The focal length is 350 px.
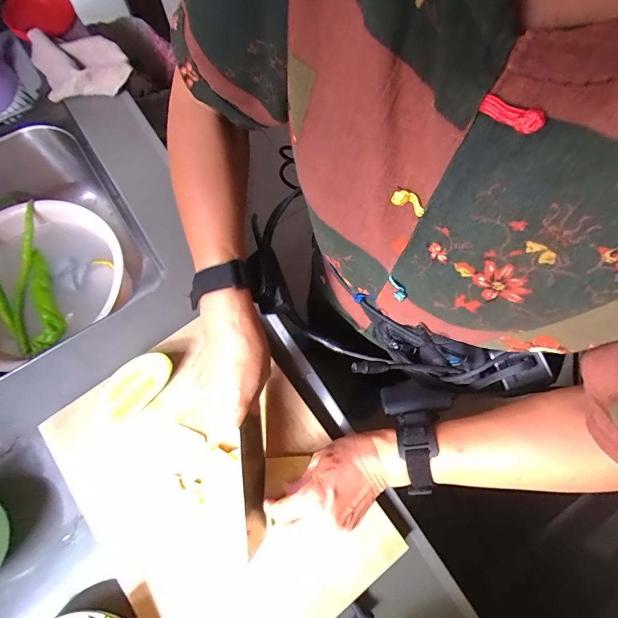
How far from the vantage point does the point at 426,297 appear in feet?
0.818

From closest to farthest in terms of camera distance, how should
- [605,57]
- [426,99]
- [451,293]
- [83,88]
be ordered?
[605,57] → [426,99] → [451,293] → [83,88]

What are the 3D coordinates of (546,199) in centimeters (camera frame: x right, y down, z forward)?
(11.0, -5.1, 16.1)

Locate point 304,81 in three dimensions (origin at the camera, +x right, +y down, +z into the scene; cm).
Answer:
(-0.3, -14.2, 21.7)

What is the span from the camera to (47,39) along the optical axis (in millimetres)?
625

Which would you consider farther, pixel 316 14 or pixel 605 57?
pixel 316 14

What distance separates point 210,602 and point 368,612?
17.6 cm

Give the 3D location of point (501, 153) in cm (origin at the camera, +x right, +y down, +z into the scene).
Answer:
(8.8, -7.2, 16.0)

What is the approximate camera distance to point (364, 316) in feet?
1.401

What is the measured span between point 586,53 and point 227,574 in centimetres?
50.8

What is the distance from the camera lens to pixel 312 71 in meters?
0.211

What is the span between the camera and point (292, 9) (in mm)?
196

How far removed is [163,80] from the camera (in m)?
0.926

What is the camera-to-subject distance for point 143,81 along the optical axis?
2.800 ft

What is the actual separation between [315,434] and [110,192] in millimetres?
514

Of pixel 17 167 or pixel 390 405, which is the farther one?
pixel 17 167

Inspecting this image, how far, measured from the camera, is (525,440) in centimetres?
28.3

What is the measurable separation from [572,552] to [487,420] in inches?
19.20

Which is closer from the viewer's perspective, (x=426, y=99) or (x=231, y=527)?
(x=426, y=99)

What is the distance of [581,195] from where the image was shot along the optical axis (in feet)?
0.497

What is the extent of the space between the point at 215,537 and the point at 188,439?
0.373ft

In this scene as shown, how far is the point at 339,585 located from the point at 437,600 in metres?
0.123

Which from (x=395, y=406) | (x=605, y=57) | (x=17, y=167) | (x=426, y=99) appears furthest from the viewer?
(x=17, y=167)
